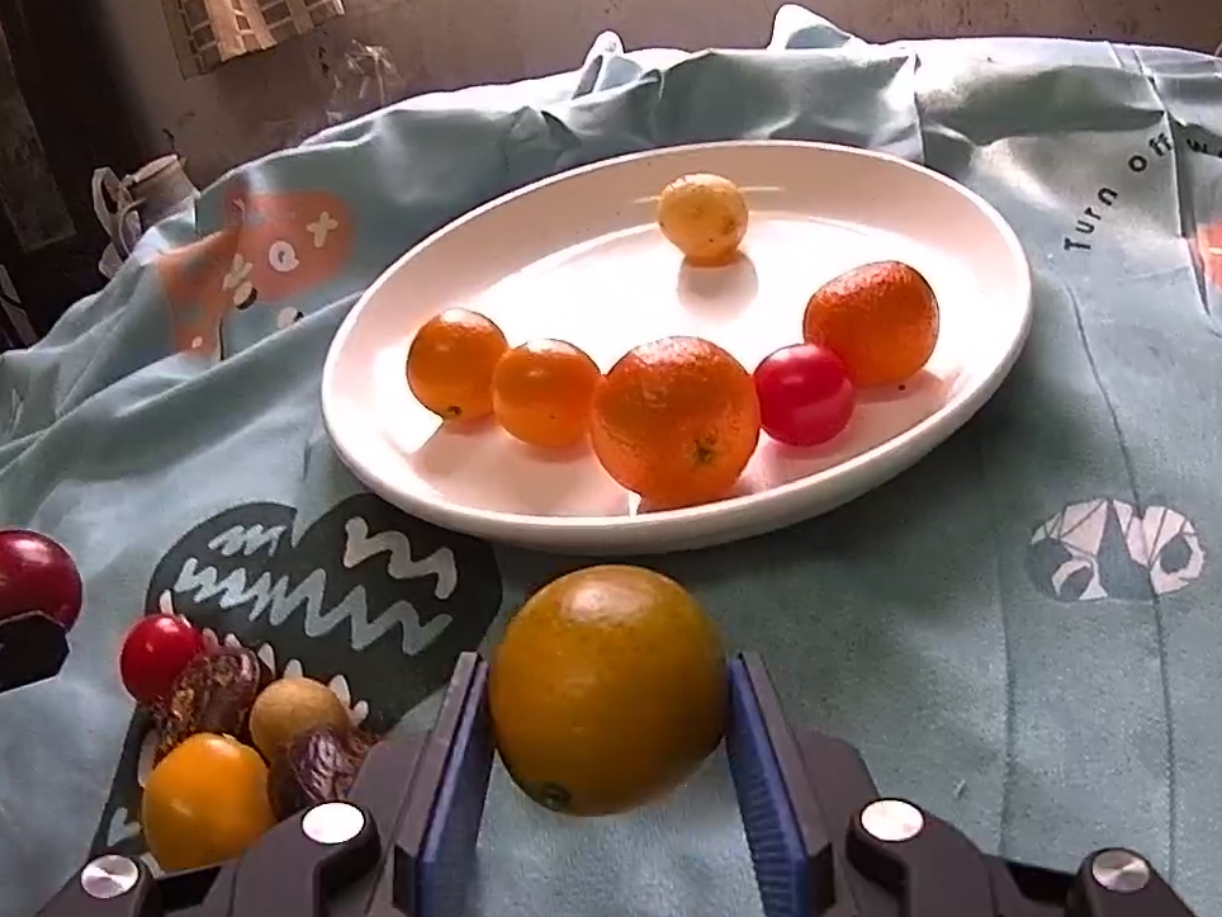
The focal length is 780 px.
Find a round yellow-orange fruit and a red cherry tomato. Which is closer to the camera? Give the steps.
Round yellow-orange fruit: pixel (609, 671), depth ≈ 10.7 cm
Red cherry tomato: pixel (805, 391), depth ≈ 21.0 cm
Comparison: 10.7 < 21.0
Answer: round yellow-orange fruit
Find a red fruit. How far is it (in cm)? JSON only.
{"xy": [157, 643], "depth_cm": 20.4}
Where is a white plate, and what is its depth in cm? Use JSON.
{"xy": [573, 259], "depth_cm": 34.8}
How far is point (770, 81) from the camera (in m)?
0.369
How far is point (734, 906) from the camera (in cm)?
13.6
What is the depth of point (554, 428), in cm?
23.6
